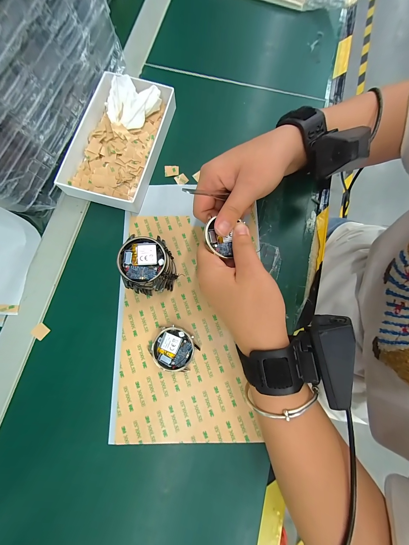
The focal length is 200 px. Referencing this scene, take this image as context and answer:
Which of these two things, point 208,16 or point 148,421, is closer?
point 148,421

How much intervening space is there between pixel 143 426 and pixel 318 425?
0.549ft

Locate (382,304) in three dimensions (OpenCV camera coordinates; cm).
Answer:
(21.9, 3.9, 24.9)

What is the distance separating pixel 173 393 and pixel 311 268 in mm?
214

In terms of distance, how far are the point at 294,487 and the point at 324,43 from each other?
57.3 cm

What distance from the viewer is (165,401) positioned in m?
0.217

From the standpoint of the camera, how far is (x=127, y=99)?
266 millimetres

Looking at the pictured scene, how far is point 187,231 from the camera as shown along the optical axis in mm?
258

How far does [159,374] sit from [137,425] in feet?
0.177

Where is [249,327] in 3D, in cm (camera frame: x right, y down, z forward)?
(3.6, 4.5, 16.5)

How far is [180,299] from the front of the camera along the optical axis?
240 mm

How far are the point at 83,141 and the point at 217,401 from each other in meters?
0.360

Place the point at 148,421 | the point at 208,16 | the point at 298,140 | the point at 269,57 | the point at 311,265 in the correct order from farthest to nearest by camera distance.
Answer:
1. the point at 208,16
2. the point at 269,57
3. the point at 311,265
4. the point at 148,421
5. the point at 298,140

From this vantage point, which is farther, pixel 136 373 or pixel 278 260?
pixel 278 260

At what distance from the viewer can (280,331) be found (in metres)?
0.159

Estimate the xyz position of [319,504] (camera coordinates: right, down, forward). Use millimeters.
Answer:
(85, 172, 150)

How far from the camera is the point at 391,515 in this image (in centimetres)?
15.4

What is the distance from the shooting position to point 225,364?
0.224 metres

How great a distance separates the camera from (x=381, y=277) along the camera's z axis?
0.866ft

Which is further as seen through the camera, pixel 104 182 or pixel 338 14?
pixel 338 14

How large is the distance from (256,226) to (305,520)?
0.271 metres

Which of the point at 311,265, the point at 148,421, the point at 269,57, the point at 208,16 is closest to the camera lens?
the point at 148,421

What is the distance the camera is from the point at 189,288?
0.798 ft
